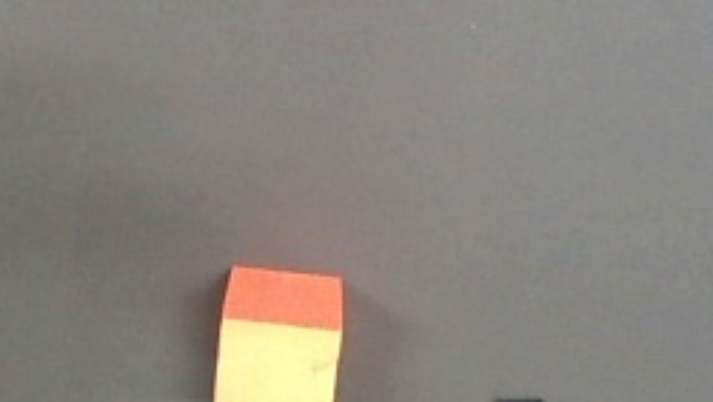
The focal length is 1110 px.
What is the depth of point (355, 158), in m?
0.587
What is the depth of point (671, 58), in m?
0.561
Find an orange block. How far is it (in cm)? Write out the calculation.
Pixel: (283, 317)
Edge pixels: (221, 346), (337, 359)
Size in pixels = sqrt((337 - 221)^2 + (359 - 346)^2) = 117 px
Real size: about 5.8 cm
Depth = focal length * real size / size in pixels = 1110 * 5.8 / 117 = 55.0 cm
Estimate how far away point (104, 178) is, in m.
0.602
